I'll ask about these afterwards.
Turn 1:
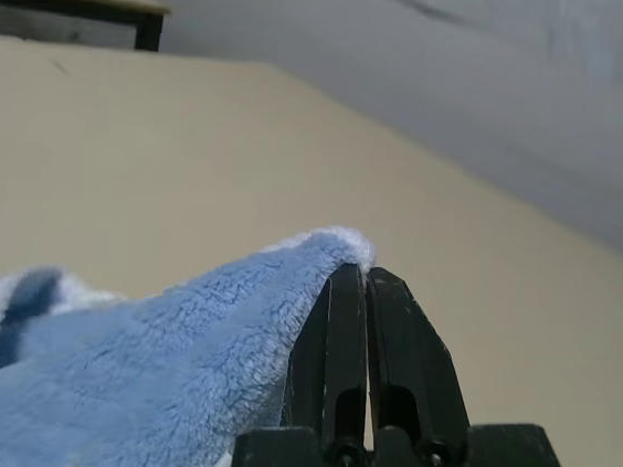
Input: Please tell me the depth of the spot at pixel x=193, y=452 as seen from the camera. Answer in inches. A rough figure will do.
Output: 5 in
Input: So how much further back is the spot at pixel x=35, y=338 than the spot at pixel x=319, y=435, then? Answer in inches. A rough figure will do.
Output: 4 in
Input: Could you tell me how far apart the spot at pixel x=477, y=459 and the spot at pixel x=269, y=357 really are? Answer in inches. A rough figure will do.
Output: 3 in
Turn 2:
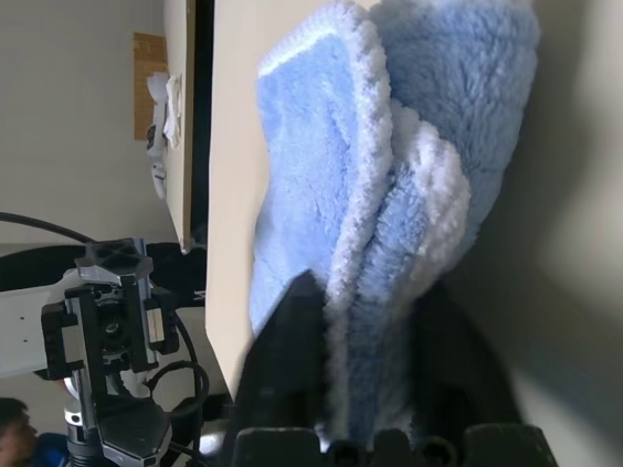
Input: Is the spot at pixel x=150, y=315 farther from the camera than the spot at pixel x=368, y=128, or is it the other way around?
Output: the spot at pixel x=150, y=315
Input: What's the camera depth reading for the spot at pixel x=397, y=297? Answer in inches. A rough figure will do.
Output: 4 in
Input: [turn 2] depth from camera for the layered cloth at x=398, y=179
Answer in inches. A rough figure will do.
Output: 4 in
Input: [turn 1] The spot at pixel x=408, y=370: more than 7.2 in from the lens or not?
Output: no
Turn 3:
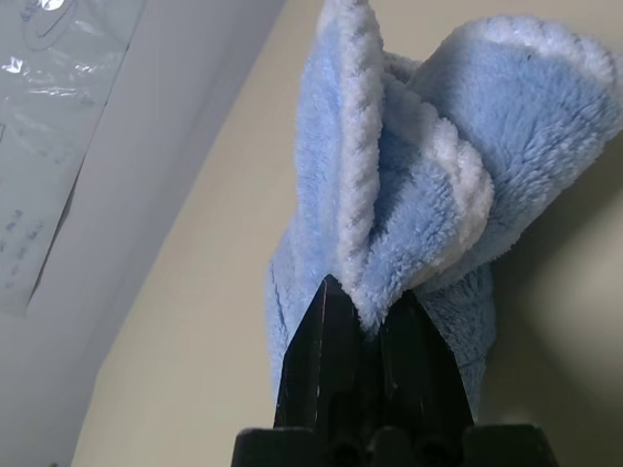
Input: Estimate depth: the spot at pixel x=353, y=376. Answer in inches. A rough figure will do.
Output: 3 in
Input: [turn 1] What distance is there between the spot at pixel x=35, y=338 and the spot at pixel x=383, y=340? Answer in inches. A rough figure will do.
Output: 6 in
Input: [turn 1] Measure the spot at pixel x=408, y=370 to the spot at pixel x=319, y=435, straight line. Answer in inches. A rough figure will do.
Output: 1 in
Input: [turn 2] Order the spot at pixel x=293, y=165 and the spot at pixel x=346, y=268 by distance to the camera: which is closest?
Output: the spot at pixel x=346, y=268
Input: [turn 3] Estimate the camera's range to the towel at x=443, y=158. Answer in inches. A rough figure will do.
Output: 4 in
